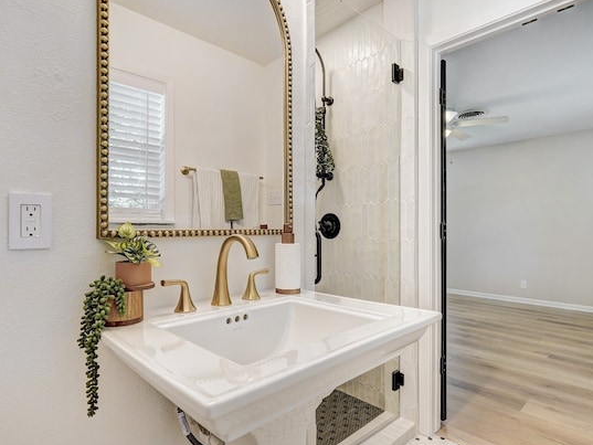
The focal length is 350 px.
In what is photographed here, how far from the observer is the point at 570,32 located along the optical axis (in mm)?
2584

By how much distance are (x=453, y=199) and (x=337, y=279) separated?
497 cm

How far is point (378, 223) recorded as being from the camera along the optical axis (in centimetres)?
201

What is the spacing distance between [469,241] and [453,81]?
3486 mm

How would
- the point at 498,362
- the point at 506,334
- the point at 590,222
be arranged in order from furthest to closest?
1. the point at 590,222
2. the point at 506,334
3. the point at 498,362

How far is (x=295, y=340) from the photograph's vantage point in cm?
115

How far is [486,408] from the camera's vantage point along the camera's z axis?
90.0 inches

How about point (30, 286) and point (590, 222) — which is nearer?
point (30, 286)

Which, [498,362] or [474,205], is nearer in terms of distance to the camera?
[498,362]

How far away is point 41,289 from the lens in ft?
2.66

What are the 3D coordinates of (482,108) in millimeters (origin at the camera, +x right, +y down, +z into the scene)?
(2115, -1301, 4121)

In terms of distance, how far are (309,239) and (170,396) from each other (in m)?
1.00

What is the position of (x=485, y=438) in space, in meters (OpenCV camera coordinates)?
(1.02, 1.17, 1.95)

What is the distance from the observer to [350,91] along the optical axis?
199 cm

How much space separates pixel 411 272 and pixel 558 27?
6.87 ft

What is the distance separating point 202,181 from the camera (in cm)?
115

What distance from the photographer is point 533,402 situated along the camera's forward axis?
7.80 ft

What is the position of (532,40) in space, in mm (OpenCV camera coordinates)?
(1747, -1351, 2689)

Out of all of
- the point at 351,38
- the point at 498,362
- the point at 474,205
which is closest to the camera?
the point at 351,38

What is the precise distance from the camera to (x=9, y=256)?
2.52ft

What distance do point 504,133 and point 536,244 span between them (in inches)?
69.2

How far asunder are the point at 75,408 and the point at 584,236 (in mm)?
6125

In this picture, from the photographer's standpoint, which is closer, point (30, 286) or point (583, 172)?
point (30, 286)
